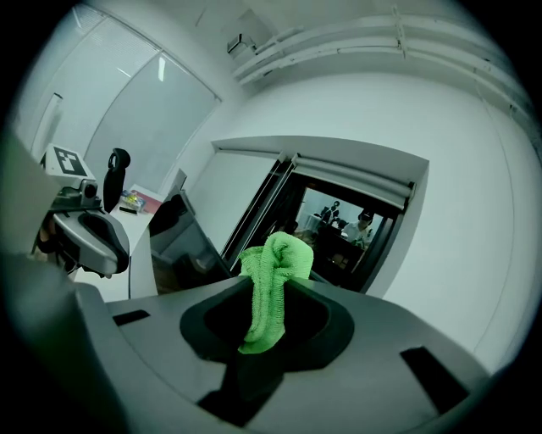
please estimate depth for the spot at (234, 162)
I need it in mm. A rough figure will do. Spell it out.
one thousand two hundred seventy-eight millimetres

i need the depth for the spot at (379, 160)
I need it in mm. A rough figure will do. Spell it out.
four hundred fifty-four millimetres

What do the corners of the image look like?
Dark and rounded off

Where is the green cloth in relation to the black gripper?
The green cloth is held in the black gripper.

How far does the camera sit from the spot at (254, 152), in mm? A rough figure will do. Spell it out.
one thousand one hundred forty-nine millimetres

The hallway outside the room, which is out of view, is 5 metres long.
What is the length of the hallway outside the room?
The hallway is 5 metres long.

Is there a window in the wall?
Yes, there is a window in the wall.

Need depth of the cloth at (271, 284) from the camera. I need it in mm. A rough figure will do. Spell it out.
eighty-nine millimetres

